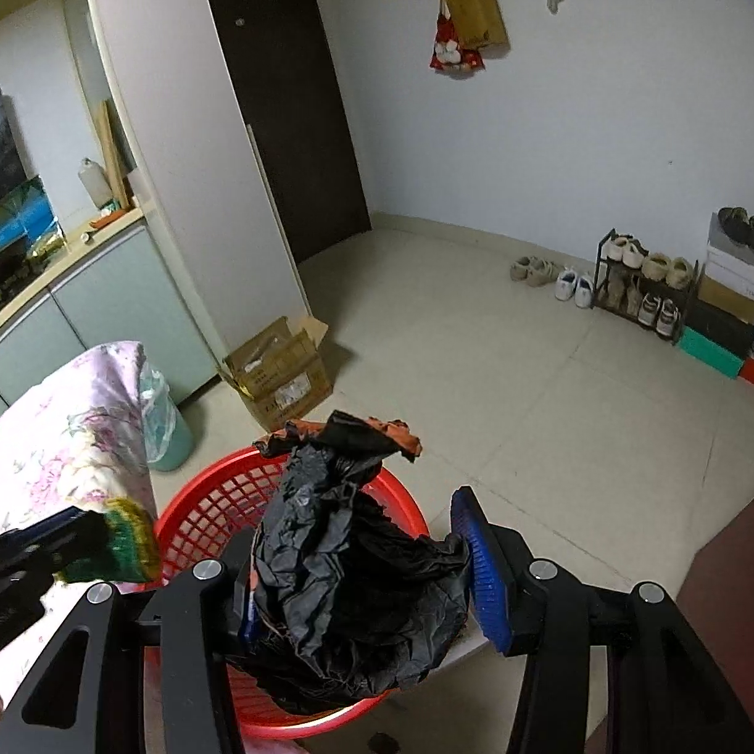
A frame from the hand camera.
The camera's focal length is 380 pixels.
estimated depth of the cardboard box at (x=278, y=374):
43.5 in
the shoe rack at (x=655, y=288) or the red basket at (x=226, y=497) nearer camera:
the red basket
